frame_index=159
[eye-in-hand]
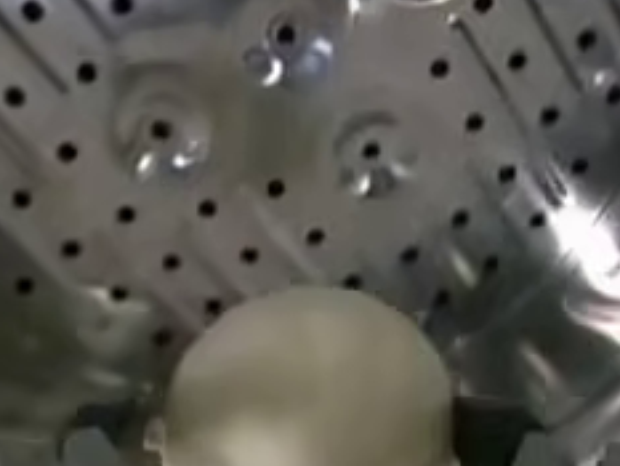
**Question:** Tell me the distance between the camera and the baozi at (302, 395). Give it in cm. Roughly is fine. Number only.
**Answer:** 23

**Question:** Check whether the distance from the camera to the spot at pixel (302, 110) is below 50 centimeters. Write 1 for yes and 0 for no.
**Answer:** 1

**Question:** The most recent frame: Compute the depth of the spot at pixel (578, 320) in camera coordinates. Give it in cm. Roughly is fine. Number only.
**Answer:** 31

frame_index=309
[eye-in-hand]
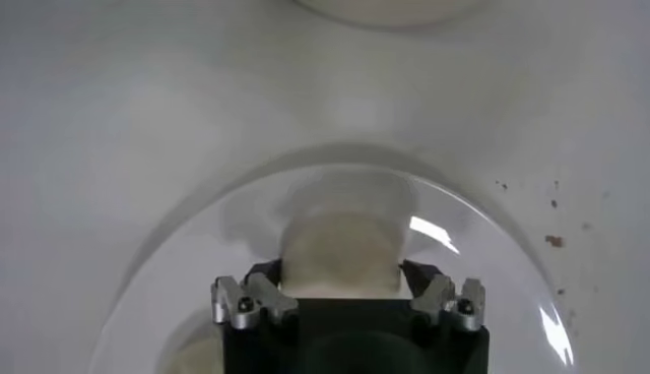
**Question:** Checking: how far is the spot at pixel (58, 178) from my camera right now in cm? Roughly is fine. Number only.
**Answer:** 23

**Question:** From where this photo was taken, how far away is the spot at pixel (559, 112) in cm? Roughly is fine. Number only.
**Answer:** 28

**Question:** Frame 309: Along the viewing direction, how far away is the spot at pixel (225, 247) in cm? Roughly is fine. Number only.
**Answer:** 22

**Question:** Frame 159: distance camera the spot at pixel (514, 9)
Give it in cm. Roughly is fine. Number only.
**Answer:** 29

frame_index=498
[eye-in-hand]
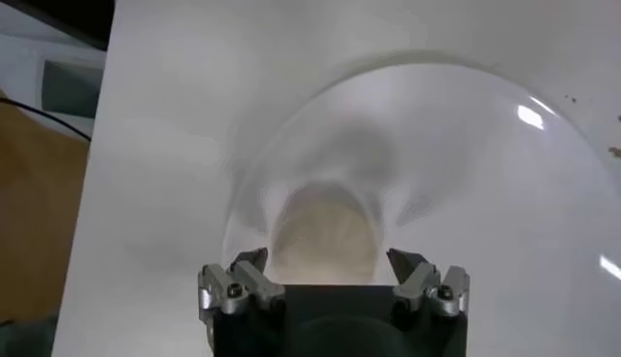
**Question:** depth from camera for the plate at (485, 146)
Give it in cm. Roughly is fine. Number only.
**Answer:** 26

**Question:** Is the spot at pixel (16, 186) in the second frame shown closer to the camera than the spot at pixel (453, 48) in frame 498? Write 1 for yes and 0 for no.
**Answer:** 1

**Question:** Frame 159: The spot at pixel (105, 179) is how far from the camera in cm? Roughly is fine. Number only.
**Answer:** 29

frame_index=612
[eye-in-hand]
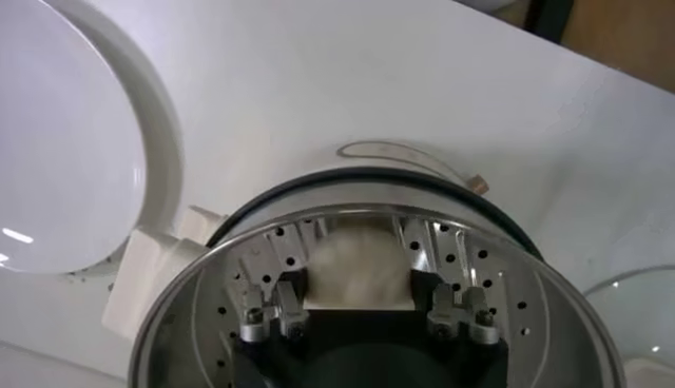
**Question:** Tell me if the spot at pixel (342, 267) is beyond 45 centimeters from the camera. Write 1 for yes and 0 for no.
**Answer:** 0

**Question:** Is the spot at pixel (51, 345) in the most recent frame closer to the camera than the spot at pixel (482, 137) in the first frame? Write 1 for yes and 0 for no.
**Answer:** 0

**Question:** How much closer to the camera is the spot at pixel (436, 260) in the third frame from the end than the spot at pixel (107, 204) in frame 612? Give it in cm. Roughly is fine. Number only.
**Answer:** 16

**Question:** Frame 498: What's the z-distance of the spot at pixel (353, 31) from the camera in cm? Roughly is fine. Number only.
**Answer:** 27

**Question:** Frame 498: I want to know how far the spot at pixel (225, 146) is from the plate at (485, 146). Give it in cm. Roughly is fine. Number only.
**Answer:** 22

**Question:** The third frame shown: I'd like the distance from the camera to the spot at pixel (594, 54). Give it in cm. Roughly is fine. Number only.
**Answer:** 28

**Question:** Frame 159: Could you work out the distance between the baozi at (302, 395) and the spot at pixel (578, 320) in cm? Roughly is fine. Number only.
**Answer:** 13

